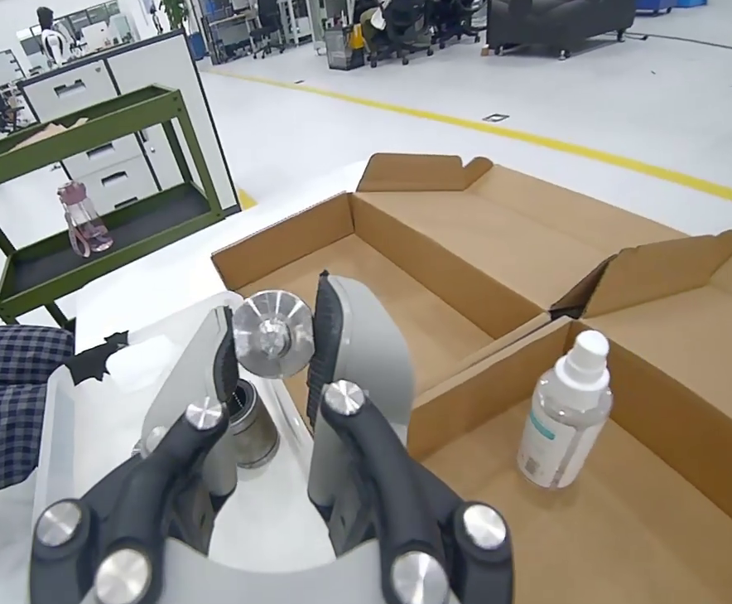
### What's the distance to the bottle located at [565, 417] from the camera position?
Approximately 0.241 meters.

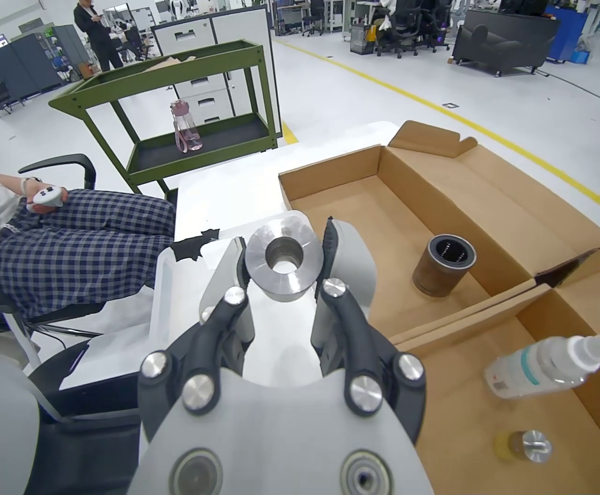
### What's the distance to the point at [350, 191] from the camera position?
Approximately 0.446 meters.

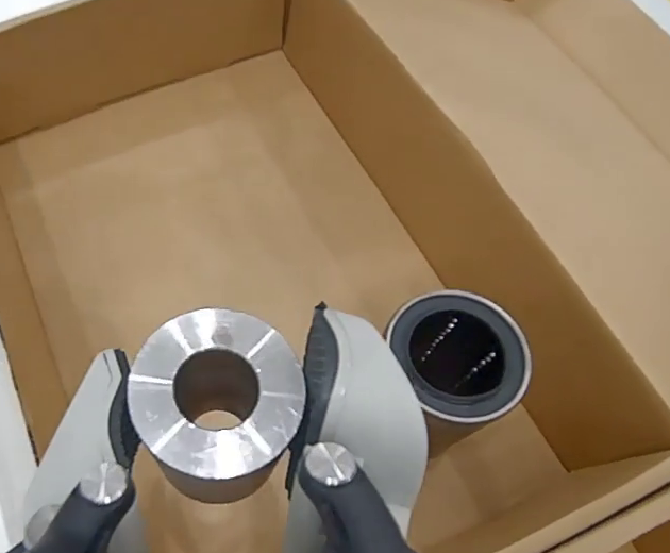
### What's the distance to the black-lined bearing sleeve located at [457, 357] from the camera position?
Approximately 0.211 meters.

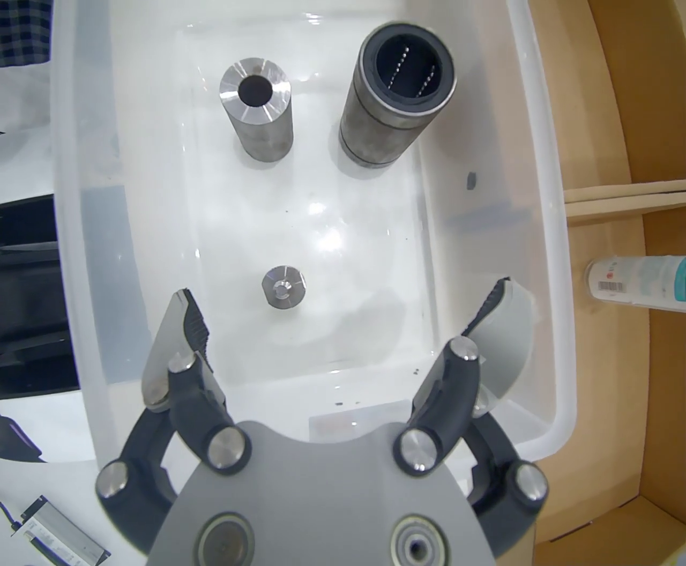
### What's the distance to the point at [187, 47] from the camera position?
Approximately 0.174 meters.

